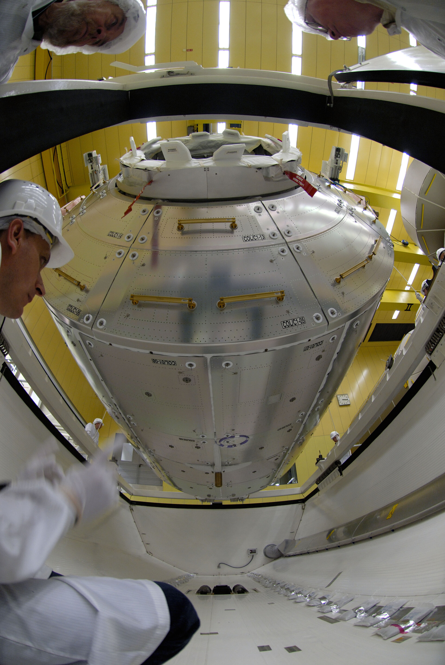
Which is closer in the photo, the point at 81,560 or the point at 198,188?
the point at 198,188

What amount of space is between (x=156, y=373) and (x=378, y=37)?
38.8 ft

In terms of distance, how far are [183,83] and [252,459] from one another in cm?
517

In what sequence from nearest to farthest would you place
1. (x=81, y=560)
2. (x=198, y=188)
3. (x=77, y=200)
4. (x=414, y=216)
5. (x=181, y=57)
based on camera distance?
1. (x=198, y=188)
2. (x=81, y=560)
3. (x=77, y=200)
4. (x=414, y=216)
5. (x=181, y=57)

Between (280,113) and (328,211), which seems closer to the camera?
(328,211)

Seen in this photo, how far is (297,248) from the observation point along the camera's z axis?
148 inches

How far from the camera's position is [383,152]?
11281 millimetres

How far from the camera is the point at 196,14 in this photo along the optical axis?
998 cm

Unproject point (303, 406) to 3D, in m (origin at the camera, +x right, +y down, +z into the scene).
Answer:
(0.96, 0.87, 4.36)

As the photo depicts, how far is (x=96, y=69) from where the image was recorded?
10391 millimetres

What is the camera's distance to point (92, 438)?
629cm

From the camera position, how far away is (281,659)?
2510 mm

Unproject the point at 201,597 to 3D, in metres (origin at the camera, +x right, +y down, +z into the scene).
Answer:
(-0.33, 4.12, 5.75)

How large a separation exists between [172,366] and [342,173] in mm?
10682

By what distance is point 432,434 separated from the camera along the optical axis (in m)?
4.18

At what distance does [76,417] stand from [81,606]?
4892 mm

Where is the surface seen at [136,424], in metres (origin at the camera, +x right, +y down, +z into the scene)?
(-1.04, 1.11, 4.45)

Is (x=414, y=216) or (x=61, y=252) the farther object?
(x=414, y=216)

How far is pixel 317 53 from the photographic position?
33.3ft

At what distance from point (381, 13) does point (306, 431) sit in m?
4.37

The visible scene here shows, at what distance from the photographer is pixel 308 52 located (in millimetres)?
10180

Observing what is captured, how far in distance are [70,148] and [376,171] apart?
31.1ft

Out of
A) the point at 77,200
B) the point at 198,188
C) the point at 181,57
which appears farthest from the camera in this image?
the point at 181,57
